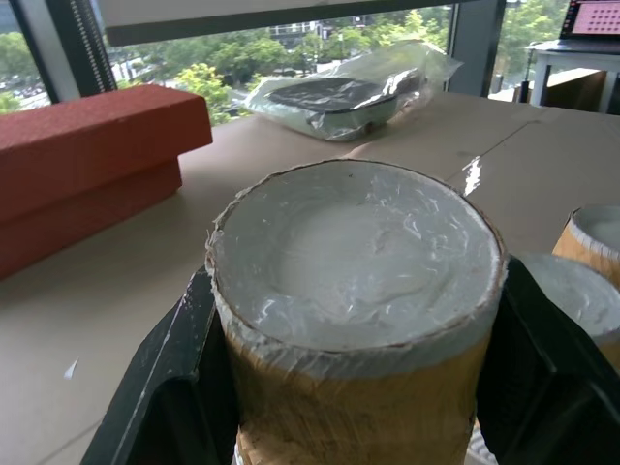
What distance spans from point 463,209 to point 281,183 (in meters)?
0.04

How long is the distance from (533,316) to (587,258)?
0.15 meters

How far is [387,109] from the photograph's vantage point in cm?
54.4

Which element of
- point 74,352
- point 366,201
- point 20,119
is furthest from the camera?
point 20,119

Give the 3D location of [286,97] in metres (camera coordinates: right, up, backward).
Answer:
(-0.033, 0.200, -0.559)

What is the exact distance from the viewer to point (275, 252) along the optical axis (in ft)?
0.23

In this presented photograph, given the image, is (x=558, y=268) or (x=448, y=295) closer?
(x=448, y=295)

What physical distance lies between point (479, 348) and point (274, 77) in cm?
64.7

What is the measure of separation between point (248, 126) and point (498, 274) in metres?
0.58

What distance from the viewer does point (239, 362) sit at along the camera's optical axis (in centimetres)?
6.2

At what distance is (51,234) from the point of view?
312 mm

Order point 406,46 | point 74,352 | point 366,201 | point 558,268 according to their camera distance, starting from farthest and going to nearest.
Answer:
point 406,46 > point 74,352 > point 558,268 > point 366,201

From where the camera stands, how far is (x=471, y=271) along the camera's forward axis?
0.06 meters

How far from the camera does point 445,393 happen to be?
60 millimetres

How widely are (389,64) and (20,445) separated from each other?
694mm

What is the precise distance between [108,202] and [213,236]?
1.043 ft

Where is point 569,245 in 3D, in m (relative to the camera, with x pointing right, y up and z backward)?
(0.132, -0.006, -0.192)

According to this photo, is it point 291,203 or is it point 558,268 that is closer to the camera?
point 291,203

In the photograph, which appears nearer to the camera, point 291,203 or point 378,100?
point 291,203

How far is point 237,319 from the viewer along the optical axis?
59 mm

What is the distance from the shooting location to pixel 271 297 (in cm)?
6.3

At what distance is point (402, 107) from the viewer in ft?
1.92

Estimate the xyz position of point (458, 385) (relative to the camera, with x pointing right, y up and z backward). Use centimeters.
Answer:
(2.4, -2.5, -6.2)
